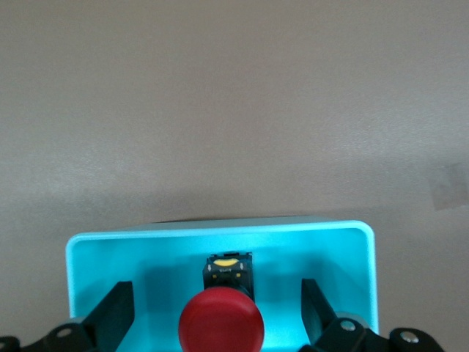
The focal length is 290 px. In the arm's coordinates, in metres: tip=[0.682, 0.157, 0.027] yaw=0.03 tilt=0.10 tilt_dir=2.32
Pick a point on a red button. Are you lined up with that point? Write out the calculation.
Red button: pixel (220, 320)
Where the gripper would land: (218, 286)
Offset right in the picture ≈ 0.006 m
Offset up in the picture ≈ 0.004 m
Picture right, in the arm's axes = (cos(yaw), sin(yaw)) = (cos(0.03), sin(0.03)) = (1.000, 0.030)
Picture up, in the arm's axes = (-sin(yaw), cos(yaw)) = (-0.030, 1.000)
Move = offset right × picture right + offset up × picture up = 0.006 × (1.000, 0.030) + 0.004 × (-0.030, 1.000) = (0.006, 0.004) m
Target = tip + move = (0.682, 0.157) + (0.006, 0.004) = (0.688, 0.161) m
Distance to move = √(0.006² + 0.004²) = 0.007 m
Lined up (within 0.02 m)? 0.007 < 0.02, so yes
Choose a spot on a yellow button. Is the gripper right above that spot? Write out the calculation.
Yellow button: pixel (220, 262)
Where the gripper would land: (218, 286)
Offset right in the picture ≈ 0.003 m
Offset up in the picture ≈ 0.019 m
Picture right, in the arm's axes = (cos(yaw), sin(yaw)) = (cos(0.03), sin(0.03)) = (1.000, 0.030)
Picture up, in the arm's axes = (-sin(yaw), cos(yaw)) = (-0.030, 1.000)
Move = offset right × picture right + offset up × picture up = 0.003 × (1.000, 0.030) + 0.019 × (-0.030, 1.000) = (0.002, 0.019) m
Target = tip + move = (0.682, 0.157) + (0.002, 0.019) = (0.684, 0.176) m
Distance to move = √(0.002² + 0.019²) = 0.019 m
Lined up (within 0.02 m)? 0.019 < 0.02, so yes
